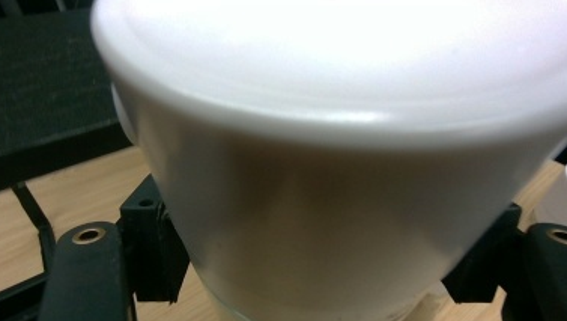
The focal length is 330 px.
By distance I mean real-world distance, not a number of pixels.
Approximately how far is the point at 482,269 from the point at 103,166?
16.77 inches

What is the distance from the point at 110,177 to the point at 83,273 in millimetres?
370

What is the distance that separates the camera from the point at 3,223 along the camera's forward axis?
1.067ft

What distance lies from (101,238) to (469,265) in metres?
0.086

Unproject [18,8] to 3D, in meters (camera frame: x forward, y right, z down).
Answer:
(1.731, -1.425, -0.817)

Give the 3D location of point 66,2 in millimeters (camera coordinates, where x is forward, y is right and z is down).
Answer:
(1810, -1216, -886)

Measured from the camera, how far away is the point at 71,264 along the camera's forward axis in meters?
0.063

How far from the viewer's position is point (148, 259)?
78mm

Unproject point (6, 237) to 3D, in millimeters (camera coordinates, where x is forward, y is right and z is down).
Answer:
(313, -275, 76)

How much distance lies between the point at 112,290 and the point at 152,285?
23 millimetres

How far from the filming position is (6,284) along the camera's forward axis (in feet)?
0.906

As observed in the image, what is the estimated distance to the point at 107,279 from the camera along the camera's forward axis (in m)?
0.060

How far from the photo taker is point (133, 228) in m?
0.077

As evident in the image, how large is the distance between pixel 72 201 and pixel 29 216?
4.6 cm

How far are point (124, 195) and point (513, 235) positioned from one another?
0.375 m

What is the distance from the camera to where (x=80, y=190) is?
369mm

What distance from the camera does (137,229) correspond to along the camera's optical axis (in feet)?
0.254

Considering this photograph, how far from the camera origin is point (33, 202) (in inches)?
12.30
